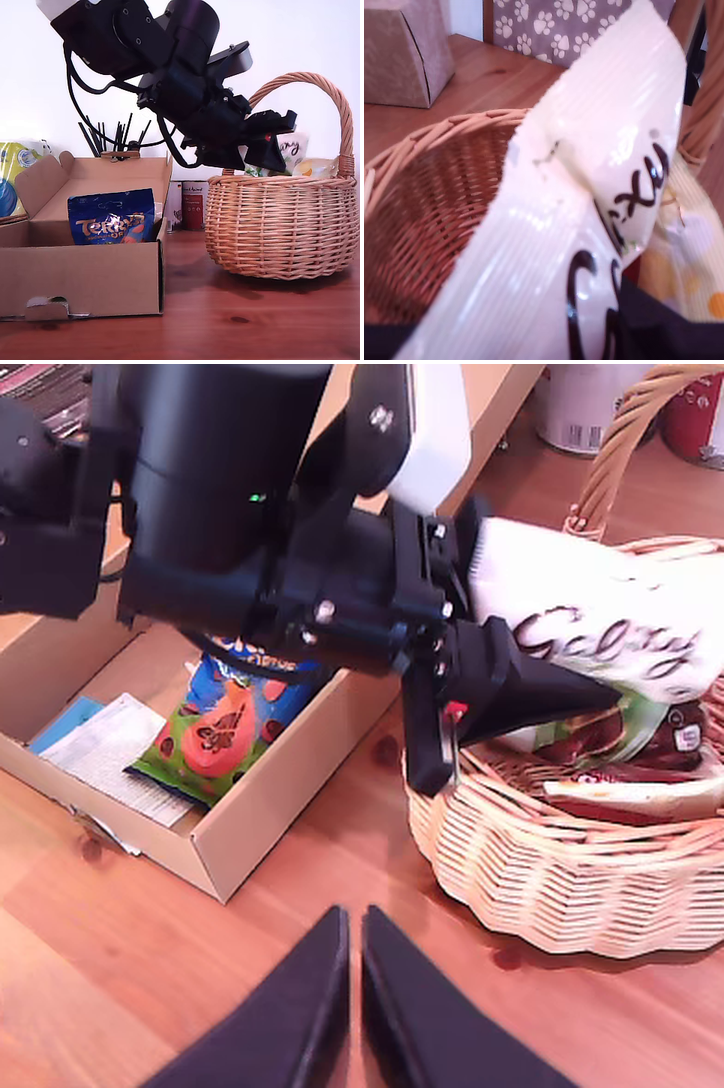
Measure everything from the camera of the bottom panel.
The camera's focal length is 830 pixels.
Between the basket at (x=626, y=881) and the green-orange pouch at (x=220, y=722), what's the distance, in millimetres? 258 millimetres
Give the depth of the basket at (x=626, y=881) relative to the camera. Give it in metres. 0.335 metres
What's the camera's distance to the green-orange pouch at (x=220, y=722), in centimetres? 49.8 centimetres
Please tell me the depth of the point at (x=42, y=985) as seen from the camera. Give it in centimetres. 44.0 centimetres
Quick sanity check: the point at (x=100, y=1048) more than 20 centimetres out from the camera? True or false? true
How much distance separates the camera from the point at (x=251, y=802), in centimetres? 43.5 centimetres
